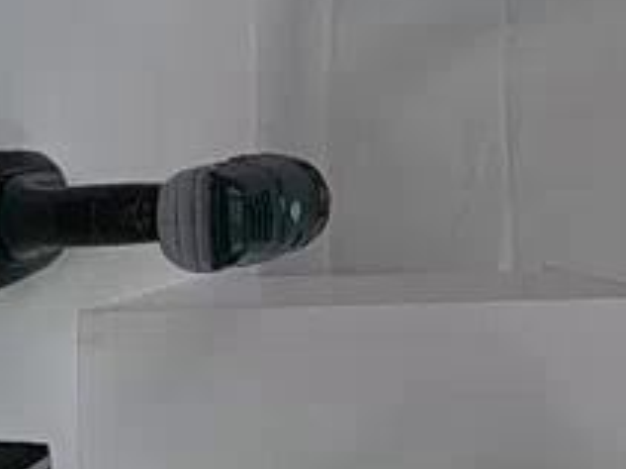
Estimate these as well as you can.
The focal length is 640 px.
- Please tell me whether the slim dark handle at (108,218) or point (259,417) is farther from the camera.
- My answer is point (259,417).
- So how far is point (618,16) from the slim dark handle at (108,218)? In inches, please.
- It comes to 37.7in.
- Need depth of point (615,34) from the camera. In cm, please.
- It's roughly 97.0cm from the lens.
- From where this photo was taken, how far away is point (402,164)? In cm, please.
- Close to 100.2cm.
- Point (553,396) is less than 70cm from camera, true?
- yes
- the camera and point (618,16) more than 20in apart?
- yes
